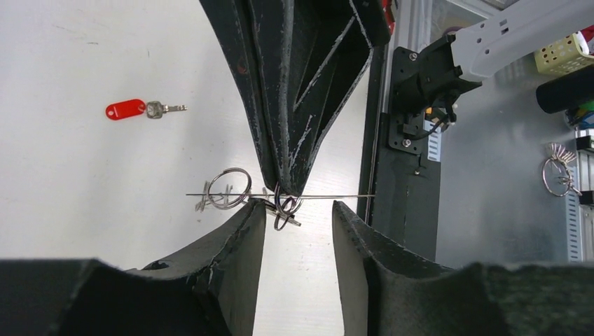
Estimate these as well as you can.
gap fingertips the red-headed key = 35.7cm.
